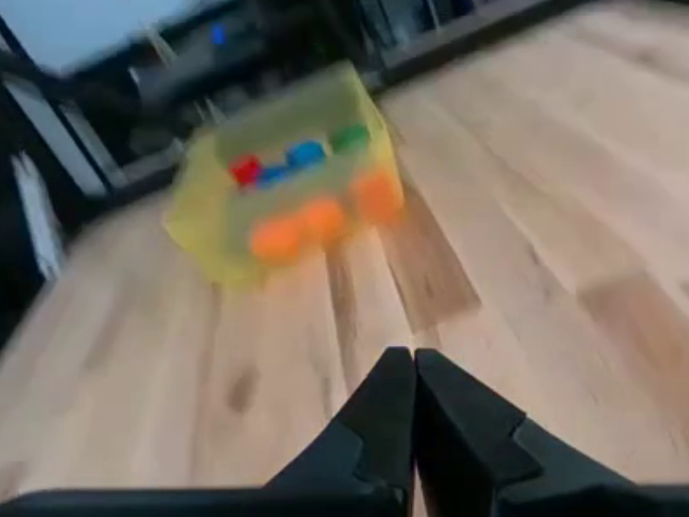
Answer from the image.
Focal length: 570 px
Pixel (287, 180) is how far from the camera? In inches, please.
Roughly 16.4 inches.
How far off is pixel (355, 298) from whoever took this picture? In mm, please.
Roughly 376 millimeters.
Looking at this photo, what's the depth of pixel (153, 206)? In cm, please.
Roughly 71.4 centimeters.
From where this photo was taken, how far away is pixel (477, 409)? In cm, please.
Roughly 7.7 centimeters.
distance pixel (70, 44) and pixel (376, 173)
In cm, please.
Roughly 336.3 centimeters.
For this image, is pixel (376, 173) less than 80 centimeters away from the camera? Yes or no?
Yes.
